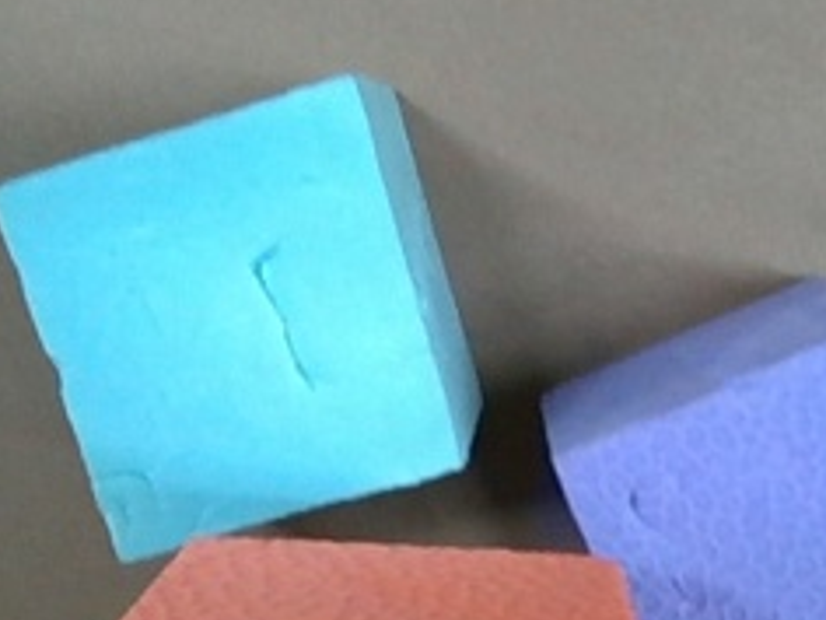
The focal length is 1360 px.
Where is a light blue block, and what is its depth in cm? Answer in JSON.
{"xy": [246, 320], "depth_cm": 20.1}
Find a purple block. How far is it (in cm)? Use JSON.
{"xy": [775, 474], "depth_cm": 20.5}
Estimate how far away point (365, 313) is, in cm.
20.1
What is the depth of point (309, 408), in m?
0.205
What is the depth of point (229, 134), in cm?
19.8
